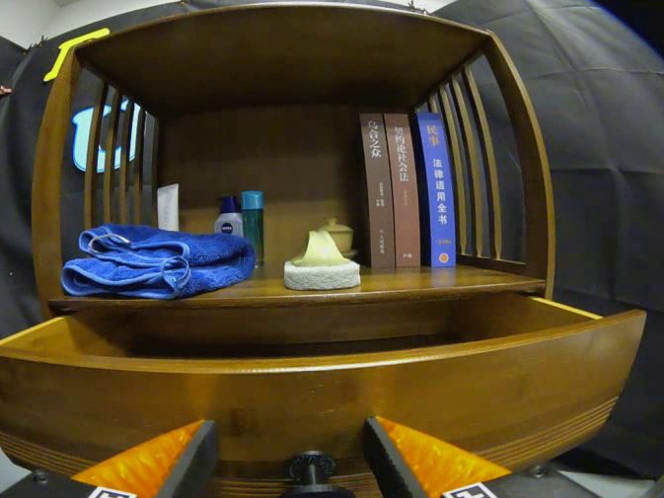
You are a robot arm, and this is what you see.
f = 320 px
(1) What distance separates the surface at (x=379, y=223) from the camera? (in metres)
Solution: Roughly 0.459 metres.
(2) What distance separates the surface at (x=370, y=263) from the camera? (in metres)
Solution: Roughly 0.471 metres.
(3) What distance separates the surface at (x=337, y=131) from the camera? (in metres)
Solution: Roughly 0.609 metres.
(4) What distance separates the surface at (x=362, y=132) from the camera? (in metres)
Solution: Roughly 0.456 metres.
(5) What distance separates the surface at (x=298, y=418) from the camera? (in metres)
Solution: Roughly 0.124 metres.
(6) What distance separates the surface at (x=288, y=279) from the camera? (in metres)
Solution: Roughly 0.294 metres.
